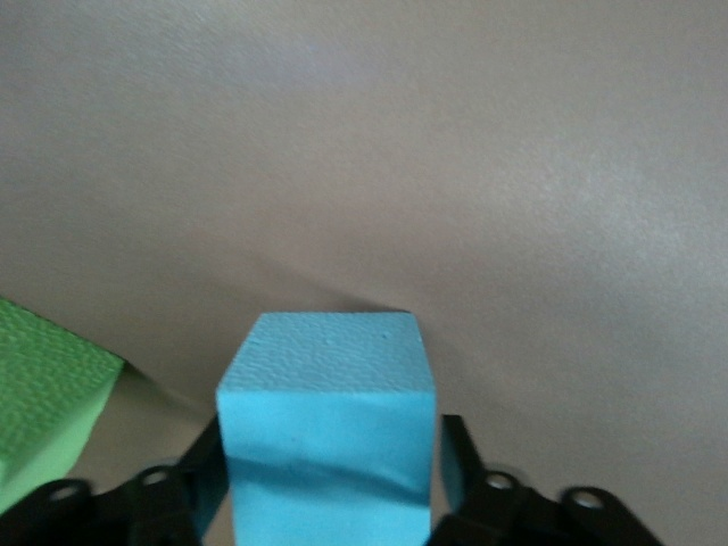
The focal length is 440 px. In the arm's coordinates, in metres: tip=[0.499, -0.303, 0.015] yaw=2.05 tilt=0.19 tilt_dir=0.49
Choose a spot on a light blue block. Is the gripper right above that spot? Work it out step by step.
Light blue block: pixel (328, 430)
Where the gripper would land: (339, 444)
Error right in the picture ≈ 0.001 m
Error up in the picture ≈ 0.034 m
Picture right, in the arm's axes = (cos(yaw), sin(yaw)) = (cos(2.05), sin(2.05)) = (-0.461, 0.887)
Picture up, in the arm's axes = (-sin(yaw), cos(yaw)) = (-0.887, -0.461)
Move = error right × picture right + error up × picture up = 0.001 × (-0.461, 0.887) + 0.034 × (-0.887, -0.461) = (-0.031, -0.015) m
Target = tip + move = (0.499, -0.303) + (-0.031, -0.015) = (0.468, -0.318) m
Length of the move = √((-0.031)² + (-0.015)²) = 0.034 m
Lined up (within 0.02 m)? 0.034 ≥ 0.02, so no
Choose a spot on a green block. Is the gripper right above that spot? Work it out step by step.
Green block: pixel (46, 404)
Where the gripper would land: (339, 444)
Error right in the picture ≈ -0.094 m
Error up in the picture ≈ 0.027 m
Picture right, in the arm's axes = (cos(yaw), sin(yaw)) = (cos(2.05), sin(2.05)) = (-0.461, 0.887)
Picture up, in the arm's axes = (-sin(yaw), cos(yaw)) = (-0.887, -0.461)
Move = error right × picture right + error up × picture up = -0.094 × (-0.461, 0.887) + 0.027 × (-0.887, -0.461) = (0.019, -0.096) m
Target = tip + move = (0.499, -0.303) + (0.019, -0.096) = (0.518, -0.399) m
Length of the move = √(0.019² + (-0.096)²) = 0.098 m
Lined up (within 0.02 m)? 0.098 ≥ 0.02, so no
